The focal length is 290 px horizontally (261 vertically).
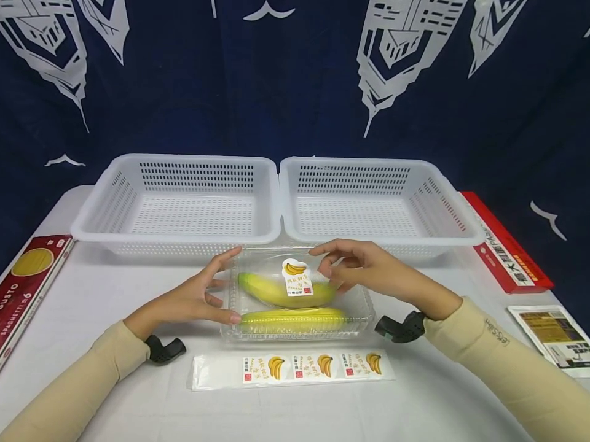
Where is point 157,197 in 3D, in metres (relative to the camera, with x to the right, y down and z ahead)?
(-0.318, -0.060, 0.647)

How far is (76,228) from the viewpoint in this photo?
44.2 centimetres

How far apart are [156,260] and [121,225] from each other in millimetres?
119

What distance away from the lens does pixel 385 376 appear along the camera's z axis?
0.434m

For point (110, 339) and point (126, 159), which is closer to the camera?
point (110, 339)

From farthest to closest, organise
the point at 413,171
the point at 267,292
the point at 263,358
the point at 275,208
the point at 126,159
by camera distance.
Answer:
the point at 413,171
the point at 126,159
the point at 275,208
the point at 267,292
the point at 263,358

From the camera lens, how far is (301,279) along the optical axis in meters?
0.447

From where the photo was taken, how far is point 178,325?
1.490 feet

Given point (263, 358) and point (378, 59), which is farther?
point (378, 59)

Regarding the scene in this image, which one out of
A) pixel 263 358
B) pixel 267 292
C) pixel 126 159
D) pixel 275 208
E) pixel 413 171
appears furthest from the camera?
pixel 413 171

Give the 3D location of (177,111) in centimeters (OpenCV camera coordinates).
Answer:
(-23.0, -23.7, 54.9)

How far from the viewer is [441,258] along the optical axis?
2.030 ft

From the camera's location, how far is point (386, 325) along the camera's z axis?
0.386 metres

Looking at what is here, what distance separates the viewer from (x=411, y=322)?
1.238 feet

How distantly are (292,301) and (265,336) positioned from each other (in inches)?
3.62

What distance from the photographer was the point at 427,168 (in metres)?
0.684

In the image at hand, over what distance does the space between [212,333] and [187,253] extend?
0.550ft

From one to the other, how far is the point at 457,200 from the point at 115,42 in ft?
2.208

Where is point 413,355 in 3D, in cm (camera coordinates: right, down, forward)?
(18.1, 23.0, 47.3)

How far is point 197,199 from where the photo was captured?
0.658 meters

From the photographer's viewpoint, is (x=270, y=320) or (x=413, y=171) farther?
(x=413, y=171)

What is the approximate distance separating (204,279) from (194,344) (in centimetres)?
12.3

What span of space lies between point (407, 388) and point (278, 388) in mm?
184
